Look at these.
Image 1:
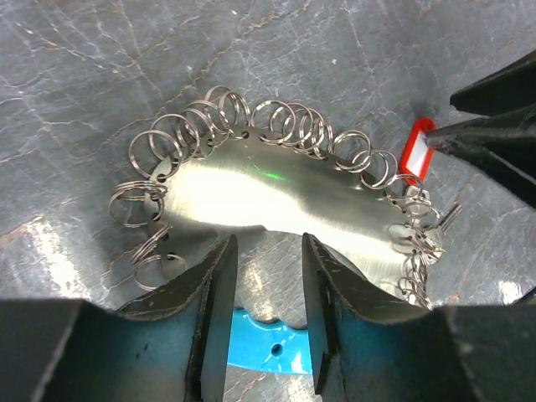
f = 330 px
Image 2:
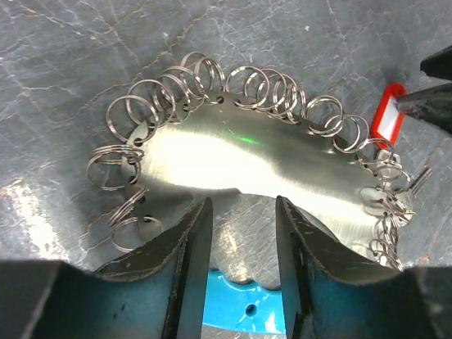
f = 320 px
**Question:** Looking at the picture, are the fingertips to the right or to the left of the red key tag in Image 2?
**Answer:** left

